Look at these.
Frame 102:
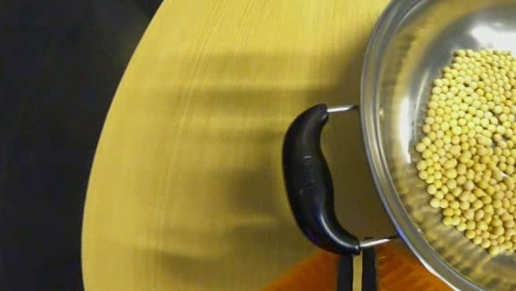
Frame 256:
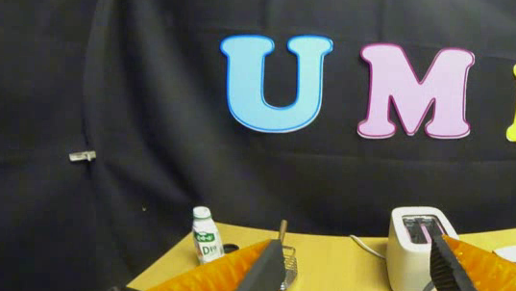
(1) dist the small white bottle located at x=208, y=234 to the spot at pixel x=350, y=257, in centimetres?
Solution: It's about 36.5 centimeters.
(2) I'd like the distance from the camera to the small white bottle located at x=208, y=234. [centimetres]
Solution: Maybe 65.0 centimeters.
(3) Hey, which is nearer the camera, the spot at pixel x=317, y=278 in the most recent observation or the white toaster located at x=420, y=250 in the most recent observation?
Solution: Pretty sure it's the white toaster located at x=420, y=250 in the most recent observation.
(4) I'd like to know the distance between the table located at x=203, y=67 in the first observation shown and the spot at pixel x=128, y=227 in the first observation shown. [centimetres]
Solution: That's roughly 16.1 centimeters.
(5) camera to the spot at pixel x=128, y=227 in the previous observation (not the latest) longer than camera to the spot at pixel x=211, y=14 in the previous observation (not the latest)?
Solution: no
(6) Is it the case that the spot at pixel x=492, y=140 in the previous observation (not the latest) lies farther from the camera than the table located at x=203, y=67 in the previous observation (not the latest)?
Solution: no
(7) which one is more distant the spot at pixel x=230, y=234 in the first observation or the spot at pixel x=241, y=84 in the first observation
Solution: The spot at pixel x=241, y=84 in the first observation, it's more distant.
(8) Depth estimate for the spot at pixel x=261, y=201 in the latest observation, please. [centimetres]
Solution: Somewhere near 98.2 centimeters.
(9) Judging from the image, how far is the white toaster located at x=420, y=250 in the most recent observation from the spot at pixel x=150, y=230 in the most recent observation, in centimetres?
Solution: Just about 92.5 centimeters.
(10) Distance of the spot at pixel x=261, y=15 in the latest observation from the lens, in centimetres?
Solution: Looks like 87.5 centimeters.
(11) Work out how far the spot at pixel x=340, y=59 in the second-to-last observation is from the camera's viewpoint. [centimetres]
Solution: It's 22.7 centimeters away.
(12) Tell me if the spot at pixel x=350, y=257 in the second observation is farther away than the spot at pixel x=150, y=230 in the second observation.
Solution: no
